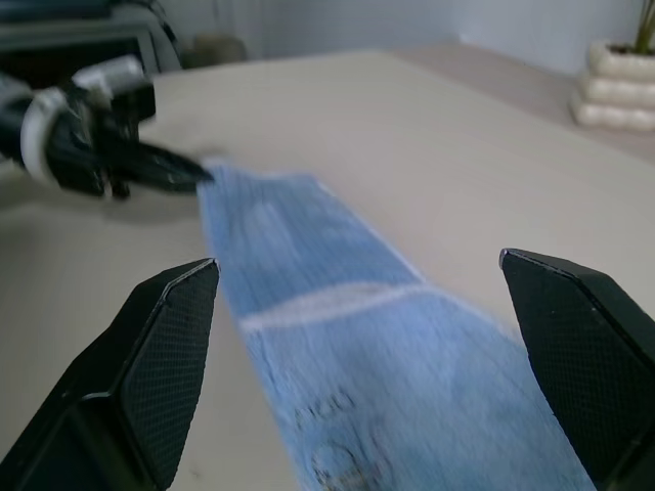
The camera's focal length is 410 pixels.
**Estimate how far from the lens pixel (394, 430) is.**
17.7 cm.

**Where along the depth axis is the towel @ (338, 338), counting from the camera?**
21.7 cm.

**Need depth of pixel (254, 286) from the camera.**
25.0 cm.

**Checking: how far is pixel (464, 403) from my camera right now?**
18.4 cm.

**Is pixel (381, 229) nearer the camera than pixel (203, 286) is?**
Nope.

